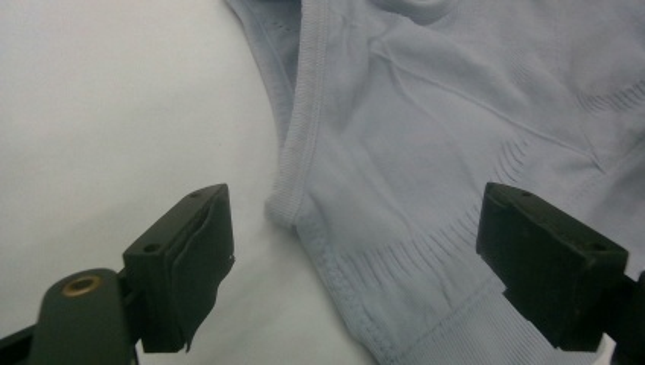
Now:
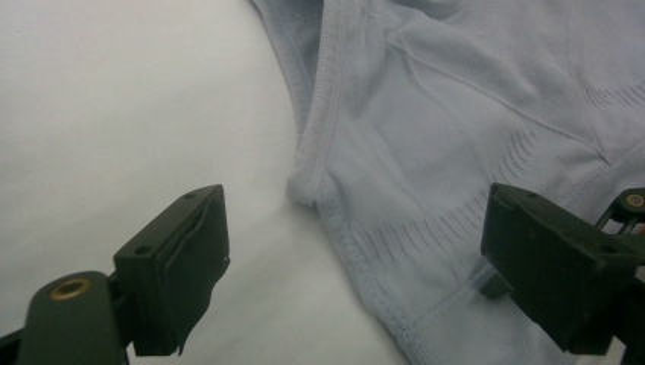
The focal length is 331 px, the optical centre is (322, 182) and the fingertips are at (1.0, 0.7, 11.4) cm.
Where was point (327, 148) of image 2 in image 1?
[308, 167]
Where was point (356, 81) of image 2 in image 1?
[338, 94]
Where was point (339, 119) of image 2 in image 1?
[321, 135]
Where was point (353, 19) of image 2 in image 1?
[334, 29]
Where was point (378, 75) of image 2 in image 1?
[361, 86]
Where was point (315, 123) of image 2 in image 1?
[294, 142]
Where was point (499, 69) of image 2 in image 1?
[488, 76]
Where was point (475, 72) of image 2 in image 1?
[463, 80]
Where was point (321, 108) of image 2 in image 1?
[301, 125]
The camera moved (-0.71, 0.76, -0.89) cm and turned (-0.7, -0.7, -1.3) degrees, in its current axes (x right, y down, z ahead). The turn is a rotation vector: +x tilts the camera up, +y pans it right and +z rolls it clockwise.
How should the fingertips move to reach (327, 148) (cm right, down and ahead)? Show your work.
In image 1: (308, 167)
Lens distortion: small
Without the rotation = (308, 167) rotated by (0.7, 0.7, 1.3) degrees = (312, 163)
Shift in x = 312 - 327 = -15 px
Pixels from centre = 312 - 322 = -10 px
Depth = (focal length * move right - pixels from centre * move ahead) / shift = (331 * (-0.71) - (-10) * (-0.89)) / (-15) = (-235.01 - 8.9) / (-15) = -243.91 / (-15) = 16.3 cm
Right of the camera = (x - centre x) * depth / focal length = (327 - 322) * 16.3 / 331 = 0.2 cm
Down from the camera = (y - centre y) * depth / focal length = (148 - 182) * 16.3 / 331 = -1.7 cm
From the fingertips = (right, down, depth) - fingertips = (0.2, -1.7, 16.3) - (1.0, 0.7, 11.4) = (-0.8, -2.4, 4.9) cm
Would closing now pinch that exact spot? no
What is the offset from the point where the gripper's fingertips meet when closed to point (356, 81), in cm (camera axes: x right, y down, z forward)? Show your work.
In image 1: (338, 94)
Lens distortion: small
Without the rotation = (338, 94) rotated by (0.7, 0.7, 1.3) degrees = (344, 90)
Shift in x = 344 - 356 = -12 px
Pixels from centre = 344 - 322 = 22 px
Depth = (focal length * move right - pixels from centre * move ahead) / shift = (331 * (-0.71) - 22 * (-0.89)) / (-12) = (-235.01 - (-19.58)) / (-12) = -215.43 / (-12) = 18.0 cm
Right of the camera = (x - centre x) * depth / focal length = (356 - 322) * 18.0 / 331 = 1.8 cm
Down from the camera = (y - centre y) * depth / focal length = (81 - 182) * 18.0 / 331 = -5.5 cm
From the fingertips = (right, down, depth) - fingertips = (1.8, -5.5, 18.0) - (1.0, 0.7, 11.4) = (0.8, -6.2, 6.6) cm
Would closing now pinch that exact spot? no
